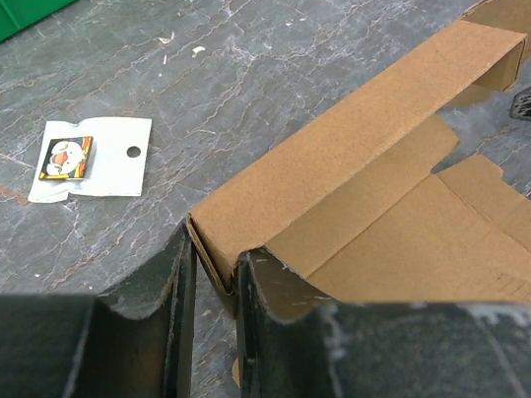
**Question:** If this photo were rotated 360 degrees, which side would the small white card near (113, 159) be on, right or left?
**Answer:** left

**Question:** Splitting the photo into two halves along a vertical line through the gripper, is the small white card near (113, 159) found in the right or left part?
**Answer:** left

